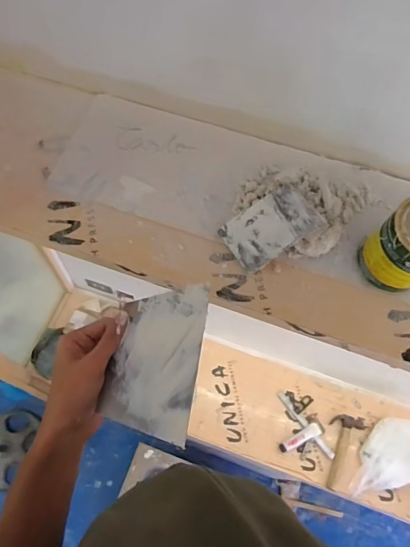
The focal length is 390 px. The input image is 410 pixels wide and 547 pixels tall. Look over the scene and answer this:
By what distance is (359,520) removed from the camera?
227.6 cm

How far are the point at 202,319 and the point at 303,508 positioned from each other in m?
2.41

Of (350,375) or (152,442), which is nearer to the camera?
(350,375)

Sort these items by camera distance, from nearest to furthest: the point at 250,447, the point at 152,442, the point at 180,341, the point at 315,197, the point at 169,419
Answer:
the point at 169,419, the point at 180,341, the point at 315,197, the point at 250,447, the point at 152,442

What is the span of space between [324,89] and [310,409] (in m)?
1.30

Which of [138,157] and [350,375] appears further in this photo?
[350,375]

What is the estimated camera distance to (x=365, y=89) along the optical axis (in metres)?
0.64

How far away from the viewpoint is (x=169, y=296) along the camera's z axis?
38.3cm

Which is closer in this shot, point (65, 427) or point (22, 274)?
point (65, 427)

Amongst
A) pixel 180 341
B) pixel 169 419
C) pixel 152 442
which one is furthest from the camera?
pixel 152 442

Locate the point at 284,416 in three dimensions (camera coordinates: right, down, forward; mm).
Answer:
(325, 586, 1596)

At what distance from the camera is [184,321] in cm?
36.2

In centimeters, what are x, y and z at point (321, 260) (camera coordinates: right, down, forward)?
(19.4, -2.1, 65.1)

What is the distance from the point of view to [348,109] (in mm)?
667

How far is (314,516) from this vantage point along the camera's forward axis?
2.27m

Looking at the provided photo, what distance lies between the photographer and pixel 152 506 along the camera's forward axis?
17.58 inches

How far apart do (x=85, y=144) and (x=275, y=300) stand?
0.45 m

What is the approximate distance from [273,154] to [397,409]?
133.6 cm

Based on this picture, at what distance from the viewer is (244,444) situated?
5.068 ft

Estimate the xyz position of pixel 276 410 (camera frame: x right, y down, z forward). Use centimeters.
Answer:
(29.5, 56.6, 160.8)

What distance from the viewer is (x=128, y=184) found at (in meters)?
0.68

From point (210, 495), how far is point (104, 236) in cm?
42.4

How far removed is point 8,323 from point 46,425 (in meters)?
1.53
